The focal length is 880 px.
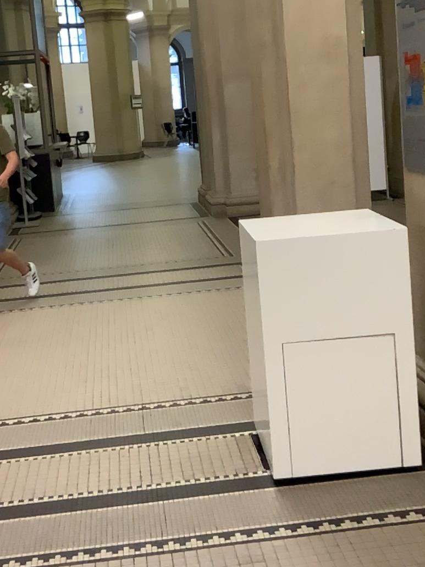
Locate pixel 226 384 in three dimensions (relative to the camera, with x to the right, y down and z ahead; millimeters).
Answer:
(73, 541, 4848)

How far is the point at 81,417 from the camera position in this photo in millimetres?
4498

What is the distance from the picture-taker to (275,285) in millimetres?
3442

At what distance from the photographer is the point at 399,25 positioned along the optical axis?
12.8 feet

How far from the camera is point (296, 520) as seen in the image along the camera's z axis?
10.8ft

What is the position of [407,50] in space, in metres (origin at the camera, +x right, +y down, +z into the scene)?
(0.87, -1.04, 3.87)

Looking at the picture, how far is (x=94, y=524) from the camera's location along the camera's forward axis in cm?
338

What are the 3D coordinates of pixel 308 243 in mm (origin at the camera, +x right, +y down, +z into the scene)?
(376, -155, 3453)

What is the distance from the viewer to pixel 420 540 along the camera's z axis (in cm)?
310

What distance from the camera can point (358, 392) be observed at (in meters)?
3.59

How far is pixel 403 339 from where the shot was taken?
3543 millimetres

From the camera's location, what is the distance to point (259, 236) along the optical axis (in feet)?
11.5
